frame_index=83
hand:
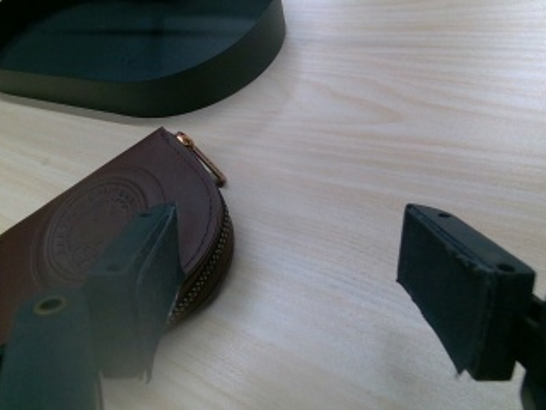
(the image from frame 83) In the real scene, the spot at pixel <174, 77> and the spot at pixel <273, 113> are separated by 6.2 cm, point to point.
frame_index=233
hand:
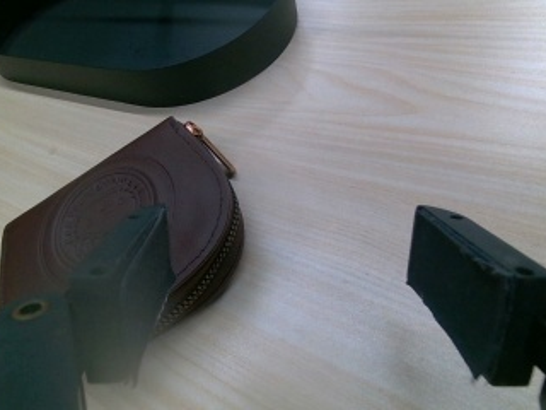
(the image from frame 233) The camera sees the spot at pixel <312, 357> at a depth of 13.7 cm.
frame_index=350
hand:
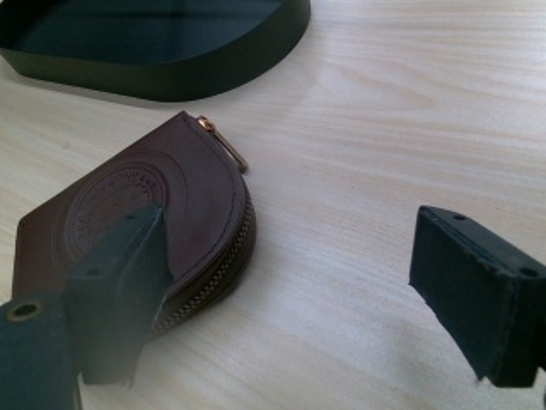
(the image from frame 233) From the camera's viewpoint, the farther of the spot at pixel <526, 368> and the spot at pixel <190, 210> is the spot at pixel <190, 210>.
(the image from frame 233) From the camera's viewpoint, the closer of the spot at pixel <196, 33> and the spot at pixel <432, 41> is the spot at pixel <432, 41>.
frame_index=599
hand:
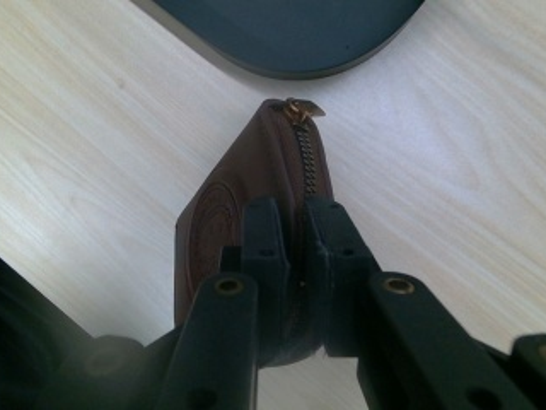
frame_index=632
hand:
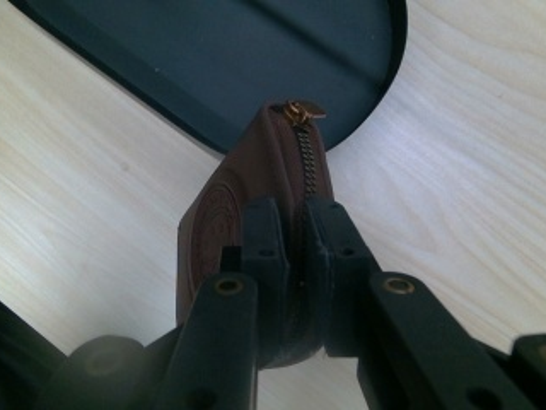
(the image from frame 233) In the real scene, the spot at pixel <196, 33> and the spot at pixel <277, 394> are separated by 24.7 cm, point to point.
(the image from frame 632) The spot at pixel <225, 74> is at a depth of 24.4 cm.
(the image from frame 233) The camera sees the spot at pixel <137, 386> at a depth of 14.3 cm.
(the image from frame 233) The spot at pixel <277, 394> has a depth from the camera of 13.3 cm.
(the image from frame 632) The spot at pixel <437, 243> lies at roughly 24.9 cm from the camera.
